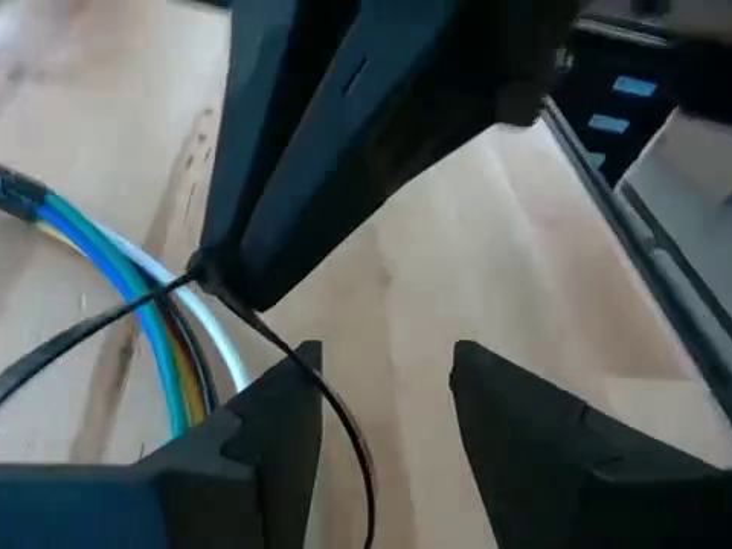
Prompt: Estimate depth: the spot at column 482, row 362.
[A] 4.4 centimetres [B] 19.4 centimetres [C] 9.3 centimetres
Response: [C]

Prompt: Estimate depth: the spot at column 658, row 385.
[A] 4.8 centimetres [B] 10.3 centimetres [C] 21.9 centimetres [D] 46.7 centimetres
Response: [C]

Prompt: Estimate depth: the spot at column 203, row 378.
[A] 16.1 centimetres [B] 2.4 centimetres [C] 8.6 centimetres [D] 4.5 centimetres
Response: [A]

Prompt: Estimate depth: the spot at column 261, row 63.
[A] 9.1 centimetres [B] 13.0 centimetres [C] 18.7 centimetres [D] 26.7 centimetres
Response: [A]

Prompt: Estimate depth: the spot at column 84, row 52.
[A] 47.1 centimetres [B] 28.0 centimetres
Response: [B]

